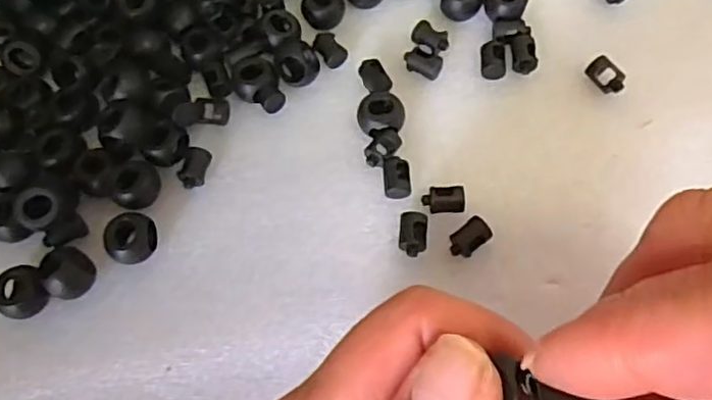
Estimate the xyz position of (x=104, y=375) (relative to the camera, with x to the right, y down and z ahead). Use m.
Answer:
(-0.082, 0.057, 0.211)

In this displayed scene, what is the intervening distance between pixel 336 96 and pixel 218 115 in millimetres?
46

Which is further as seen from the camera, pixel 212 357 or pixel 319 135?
pixel 319 135

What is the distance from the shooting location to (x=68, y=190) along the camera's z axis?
0.753ft

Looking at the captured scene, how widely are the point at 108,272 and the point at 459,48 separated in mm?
157

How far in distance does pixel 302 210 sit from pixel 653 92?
13.9 centimetres

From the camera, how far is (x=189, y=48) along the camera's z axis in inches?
9.86

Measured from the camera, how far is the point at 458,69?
0.252 meters

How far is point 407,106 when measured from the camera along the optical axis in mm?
243

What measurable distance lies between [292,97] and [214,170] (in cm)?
4.1

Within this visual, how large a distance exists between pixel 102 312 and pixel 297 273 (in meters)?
0.067

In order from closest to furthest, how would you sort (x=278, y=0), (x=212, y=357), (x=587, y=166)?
1. (x=212, y=357)
2. (x=587, y=166)
3. (x=278, y=0)

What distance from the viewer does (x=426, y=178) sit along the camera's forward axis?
0.756 feet

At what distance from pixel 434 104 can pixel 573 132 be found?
2.09 inches

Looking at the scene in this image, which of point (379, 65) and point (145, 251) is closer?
point (145, 251)

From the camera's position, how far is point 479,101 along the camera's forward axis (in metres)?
0.246

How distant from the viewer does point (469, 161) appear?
236 millimetres

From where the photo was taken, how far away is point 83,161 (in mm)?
230

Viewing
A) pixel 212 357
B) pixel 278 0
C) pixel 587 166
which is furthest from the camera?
pixel 278 0

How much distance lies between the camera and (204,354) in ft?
0.694

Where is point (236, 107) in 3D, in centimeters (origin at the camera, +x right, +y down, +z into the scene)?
(-4.6, -3.6, 24.8)

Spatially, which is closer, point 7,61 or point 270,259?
point 270,259

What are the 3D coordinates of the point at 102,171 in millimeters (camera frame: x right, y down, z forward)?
(-91, -10, 229)
